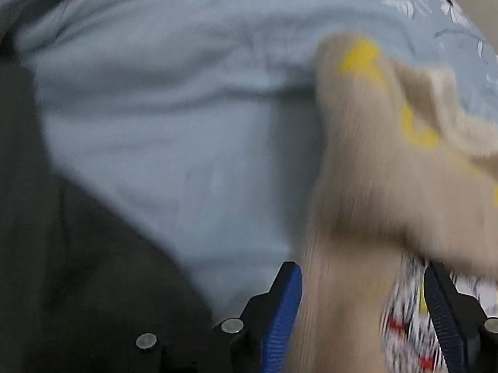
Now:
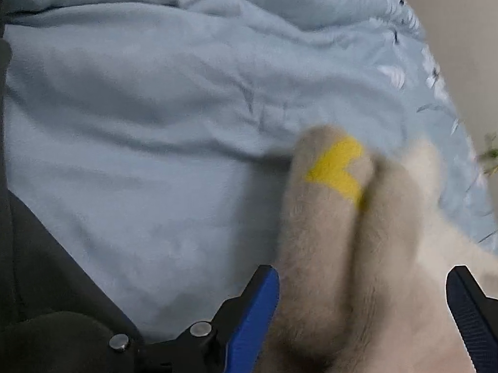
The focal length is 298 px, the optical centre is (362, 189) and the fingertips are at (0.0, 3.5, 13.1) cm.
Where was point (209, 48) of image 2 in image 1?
[203, 14]
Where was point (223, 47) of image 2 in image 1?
[215, 11]
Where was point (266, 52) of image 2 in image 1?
[254, 3]
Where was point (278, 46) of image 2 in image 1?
out of view
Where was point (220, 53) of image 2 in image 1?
[213, 15]
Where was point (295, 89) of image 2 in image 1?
[291, 26]
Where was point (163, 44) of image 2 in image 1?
[163, 22]
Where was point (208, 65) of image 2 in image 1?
[206, 27]
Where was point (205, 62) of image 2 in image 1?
[202, 25]
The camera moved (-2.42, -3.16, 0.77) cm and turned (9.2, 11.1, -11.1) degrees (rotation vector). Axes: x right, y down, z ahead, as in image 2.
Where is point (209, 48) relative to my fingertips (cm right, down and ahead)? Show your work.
In image 1: (203, 14)
Lens distortion: too large to triangulate
Depth by eye ≈ 14.1 cm
Right of the camera ≈ -8.8 cm
Down from the camera ≈ -8.1 cm
Offset = (right, down, depth) − fingertips = (-8.8, -8.1, 14.1) − (0.0, 3.5, 13.1) = (-8.8, -11.6, 1.0) cm
Between the fingers? no
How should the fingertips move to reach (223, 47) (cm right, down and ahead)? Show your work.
In image 1: (215, 11)
Lens distortion: too large to triangulate
Depth by eye ≈ 14.7 cm
Right of the camera ≈ -8.2 cm
Down from the camera ≈ -8.3 cm
Offset = (right, down, depth) − fingertips = (-8.2, -8.3, 14.7) − (0.0, 3.5, 13.1) = (-8.2, -11.8, 1.6) cm
Between the fingers? no
